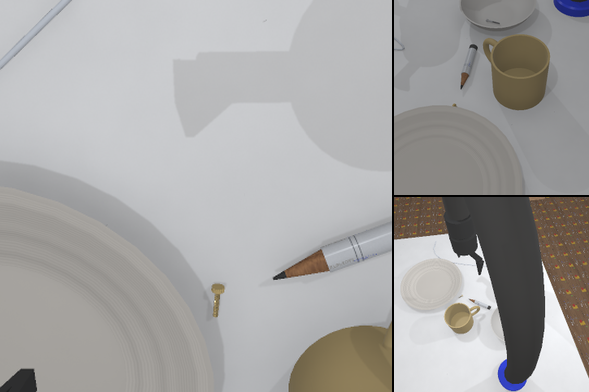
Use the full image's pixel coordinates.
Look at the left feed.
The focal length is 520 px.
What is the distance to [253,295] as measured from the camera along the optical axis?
28.9 centimetres

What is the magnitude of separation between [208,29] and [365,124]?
0.090 m

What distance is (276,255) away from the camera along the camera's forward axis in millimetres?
280

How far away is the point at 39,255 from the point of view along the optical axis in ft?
0.910

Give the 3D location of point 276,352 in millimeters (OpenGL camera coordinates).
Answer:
(47, -91, -301)

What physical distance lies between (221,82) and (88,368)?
0.590 ft

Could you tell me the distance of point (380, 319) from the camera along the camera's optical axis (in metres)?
0.290

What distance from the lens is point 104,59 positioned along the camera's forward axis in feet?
0.823

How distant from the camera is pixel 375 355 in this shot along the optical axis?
26.6cm

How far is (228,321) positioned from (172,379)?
4.4 centimetres

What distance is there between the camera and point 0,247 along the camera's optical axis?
277 mm

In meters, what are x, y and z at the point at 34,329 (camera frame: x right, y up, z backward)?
(-0.090, -0.075, -0.297)

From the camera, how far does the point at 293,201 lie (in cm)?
26.9
